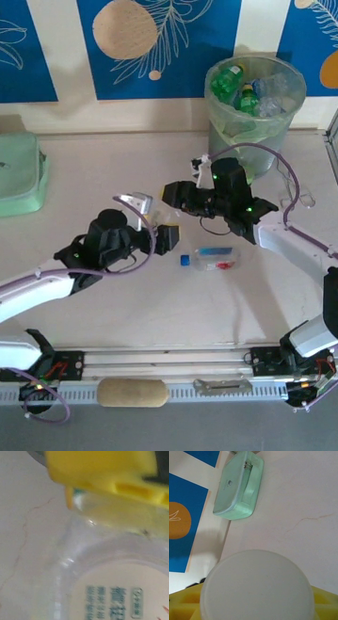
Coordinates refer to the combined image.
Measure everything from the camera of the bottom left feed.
Is point (101, 468) nearer than 4cm to the camera or not? True or false?
False

Is point (38, 491) or is point (32, 565) the farther one from the camera?
Point (38, 491)

Need depth of point (104, 473) from the camera. Measure in centimeters.
Around 6.1cm

What depth would a depth sensor at the camera report for point (42, 463), in centimeters?
Around 45.1cm

Estimate depth: point (147, 451). Measure in centimeters.
Around 5.5cm

What distance is point (33, 577) from the camera at, in centimeters?
Around 31.0cm

